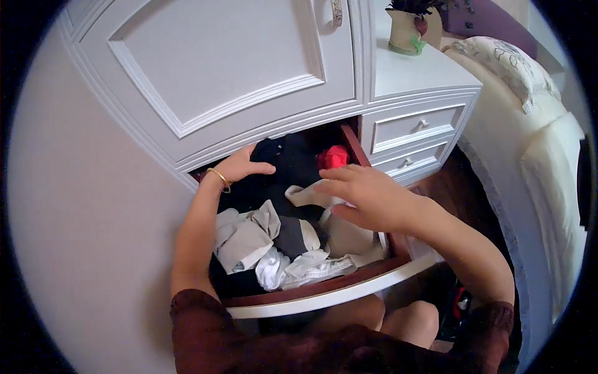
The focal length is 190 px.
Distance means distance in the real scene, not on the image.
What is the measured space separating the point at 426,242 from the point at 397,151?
479 mm

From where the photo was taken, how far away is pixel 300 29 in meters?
0.237

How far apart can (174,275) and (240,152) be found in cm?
27.2

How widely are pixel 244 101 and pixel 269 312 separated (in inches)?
14.24

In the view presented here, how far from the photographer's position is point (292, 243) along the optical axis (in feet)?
1.192

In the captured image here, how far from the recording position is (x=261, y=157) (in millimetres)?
380

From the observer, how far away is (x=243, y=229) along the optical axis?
1.190 ft

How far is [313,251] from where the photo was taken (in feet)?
1.129

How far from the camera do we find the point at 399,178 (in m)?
0.774

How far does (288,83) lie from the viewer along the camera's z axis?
12.45 inches

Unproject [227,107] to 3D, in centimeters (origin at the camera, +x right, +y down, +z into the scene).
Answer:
(-13.3, -14.0, 31.7)

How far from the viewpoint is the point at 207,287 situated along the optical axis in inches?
10.44

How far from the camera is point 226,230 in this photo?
36.0cm

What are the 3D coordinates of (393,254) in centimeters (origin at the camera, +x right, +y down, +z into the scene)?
(18.0, 13.8, 32.0)

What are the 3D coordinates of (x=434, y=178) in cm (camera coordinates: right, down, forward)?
(70.5, -2.2, 82.0)
